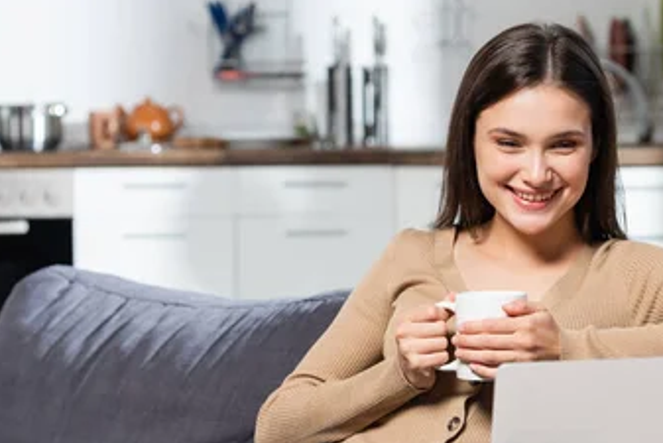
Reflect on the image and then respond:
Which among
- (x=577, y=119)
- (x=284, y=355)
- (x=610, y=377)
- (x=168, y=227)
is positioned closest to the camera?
(x=610, y=377)

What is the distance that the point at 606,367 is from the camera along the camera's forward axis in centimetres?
169

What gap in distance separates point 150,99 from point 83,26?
0.35 meters

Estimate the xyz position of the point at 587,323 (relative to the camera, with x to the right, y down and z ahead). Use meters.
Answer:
(0.30, 0.12, 2.22)

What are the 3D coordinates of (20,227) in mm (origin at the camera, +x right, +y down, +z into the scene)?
(-883, 17, 5452)

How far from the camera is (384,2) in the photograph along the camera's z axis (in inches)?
239

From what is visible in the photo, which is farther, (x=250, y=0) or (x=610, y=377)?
(x=250, y=0)

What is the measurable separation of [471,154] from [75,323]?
3.44 ft

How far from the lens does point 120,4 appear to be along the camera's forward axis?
20.0ft

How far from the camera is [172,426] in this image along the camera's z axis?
112 inches

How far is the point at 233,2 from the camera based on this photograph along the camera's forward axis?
19.9 ft

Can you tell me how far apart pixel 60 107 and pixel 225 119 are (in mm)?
607

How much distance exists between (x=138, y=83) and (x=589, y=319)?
400cm

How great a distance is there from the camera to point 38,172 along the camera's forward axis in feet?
17.8

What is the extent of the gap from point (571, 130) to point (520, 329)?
1.24 feet

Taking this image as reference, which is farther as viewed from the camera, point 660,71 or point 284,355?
point 660,71

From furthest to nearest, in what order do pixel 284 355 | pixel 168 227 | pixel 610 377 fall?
pixel 168 227, pixel 284 355, pixel 610 377

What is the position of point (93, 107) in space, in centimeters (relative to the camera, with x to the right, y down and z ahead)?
(-76, -36, 610)

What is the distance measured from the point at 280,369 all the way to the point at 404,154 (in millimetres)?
2643

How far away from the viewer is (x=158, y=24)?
6.08 m

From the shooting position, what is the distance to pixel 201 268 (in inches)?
214

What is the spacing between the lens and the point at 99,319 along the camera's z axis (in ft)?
10.3
